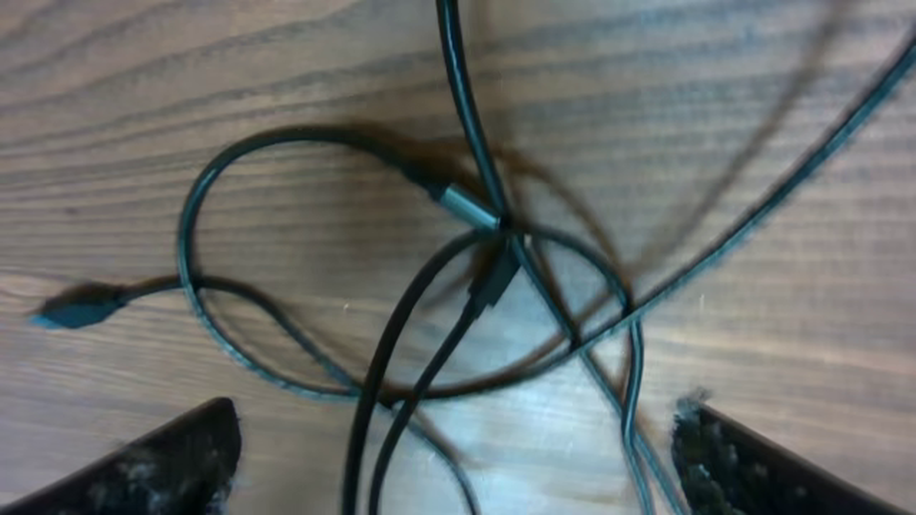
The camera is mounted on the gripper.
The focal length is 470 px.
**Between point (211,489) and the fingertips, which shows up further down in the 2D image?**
Point (211,489)

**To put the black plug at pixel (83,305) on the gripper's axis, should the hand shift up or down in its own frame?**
Down

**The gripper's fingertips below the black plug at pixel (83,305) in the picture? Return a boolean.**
True

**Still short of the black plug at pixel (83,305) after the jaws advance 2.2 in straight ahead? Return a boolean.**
True

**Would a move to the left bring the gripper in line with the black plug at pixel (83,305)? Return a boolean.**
True

